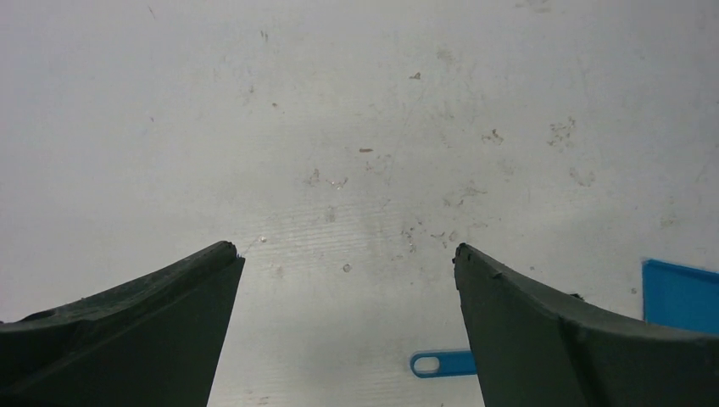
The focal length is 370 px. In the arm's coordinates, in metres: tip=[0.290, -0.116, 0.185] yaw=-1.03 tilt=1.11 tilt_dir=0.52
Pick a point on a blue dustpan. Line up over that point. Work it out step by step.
Blue dustpan: at (680, 286)
Going straight down, the gripper lands at: (342, 271)
Gap right in the image: about 0.307 m
Gap up in the image: about -0.011 m
Image right, in the arm's axes = (cos(yaw), sin(yaw)) = (cos(-1.03), sin(-1.03)) = (0.515, -0.857)
Image up, in the arm's axes = (-sin(yaw), cos(yaw)) = (0.857, 0.515)
Move = gap right * image right + gap up * image up = 0.307 * (0.515, -0.857) + (-0.011) * (0.857, 0.515) = (0.149, -0.269) m
Target = tip + move = (0.290, -0.116) + (0.149, -0.269) = (0.439, -0.385) m
Length of the move = sqrt(0.149^2 + (-0.269)^2) = 0.308 m
Lined up before moving (within 0.02 m)? 0.308 >= 0.02, so no
